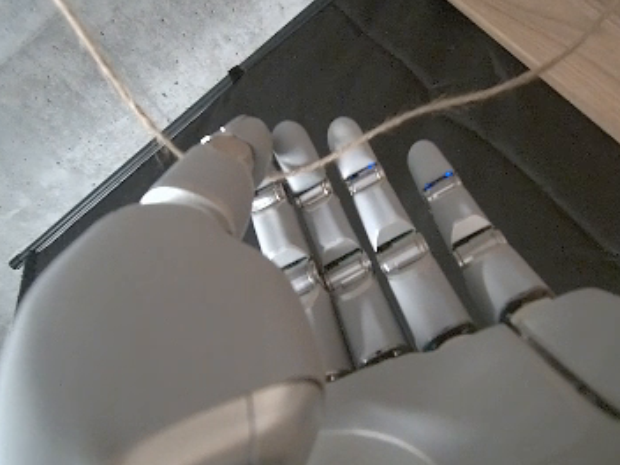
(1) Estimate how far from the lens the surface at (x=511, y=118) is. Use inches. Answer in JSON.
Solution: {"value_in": 16.9}
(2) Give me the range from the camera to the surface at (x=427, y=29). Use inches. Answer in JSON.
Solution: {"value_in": 22.8}
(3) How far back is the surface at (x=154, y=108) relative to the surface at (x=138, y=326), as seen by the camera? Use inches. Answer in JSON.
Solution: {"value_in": 32.7}
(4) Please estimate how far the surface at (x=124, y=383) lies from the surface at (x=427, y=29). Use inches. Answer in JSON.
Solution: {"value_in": 24.9}
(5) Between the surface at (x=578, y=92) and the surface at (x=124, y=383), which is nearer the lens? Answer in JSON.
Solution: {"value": "surface at (x=124, y=383)"}
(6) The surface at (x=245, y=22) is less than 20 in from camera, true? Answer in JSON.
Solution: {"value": false}
